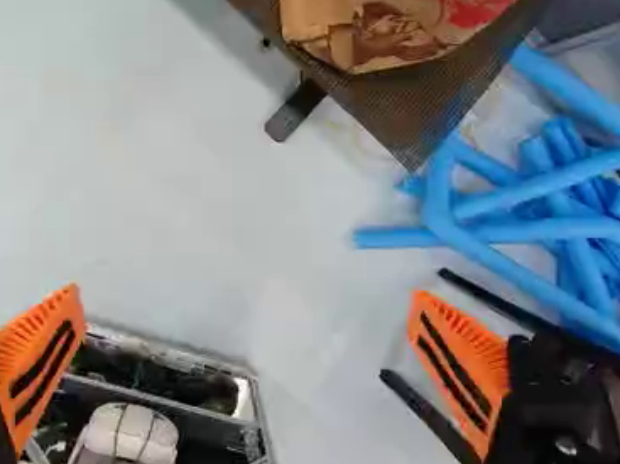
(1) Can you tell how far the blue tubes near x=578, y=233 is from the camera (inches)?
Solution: Looks like 45 inches.
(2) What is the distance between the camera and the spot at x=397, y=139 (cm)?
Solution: 50 centimetres or so.
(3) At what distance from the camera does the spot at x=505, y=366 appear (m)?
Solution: Around 0.14 metres.
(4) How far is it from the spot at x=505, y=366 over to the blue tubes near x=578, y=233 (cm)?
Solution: Around 118 centimetres, point to point.
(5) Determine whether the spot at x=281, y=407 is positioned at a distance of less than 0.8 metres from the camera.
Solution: Nope.
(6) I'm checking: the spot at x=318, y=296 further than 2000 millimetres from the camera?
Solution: Nope.
